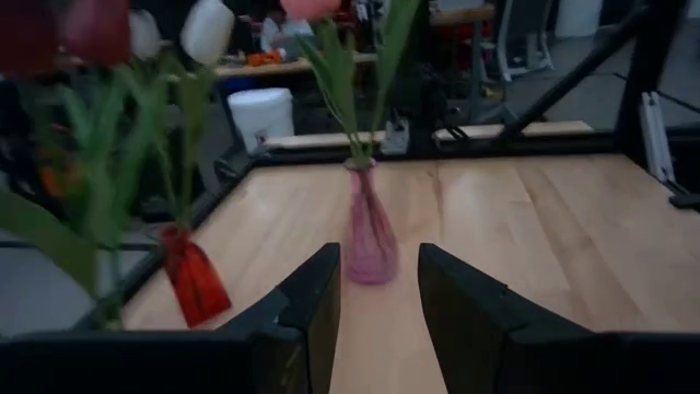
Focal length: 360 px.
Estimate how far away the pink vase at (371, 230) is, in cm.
42.7
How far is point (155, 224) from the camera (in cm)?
228.1
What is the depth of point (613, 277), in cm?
38.5
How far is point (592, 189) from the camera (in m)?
0.542
